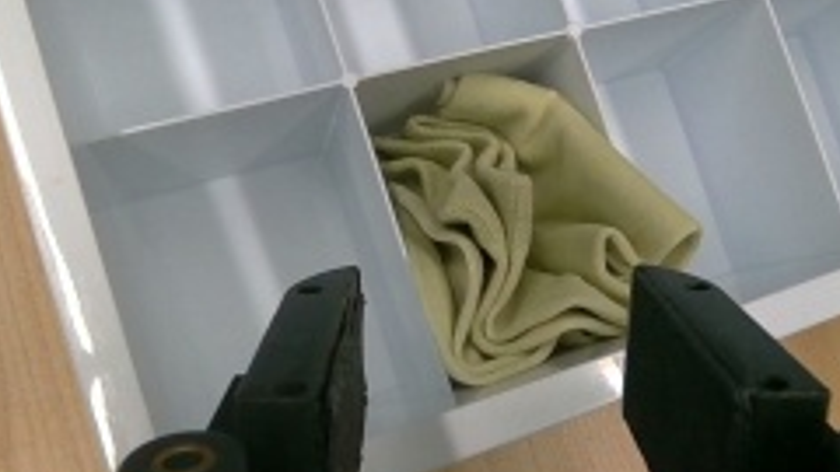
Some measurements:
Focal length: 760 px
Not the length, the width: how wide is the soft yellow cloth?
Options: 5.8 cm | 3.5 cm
5.8 cm
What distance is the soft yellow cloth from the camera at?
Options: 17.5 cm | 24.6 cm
17.5 cm
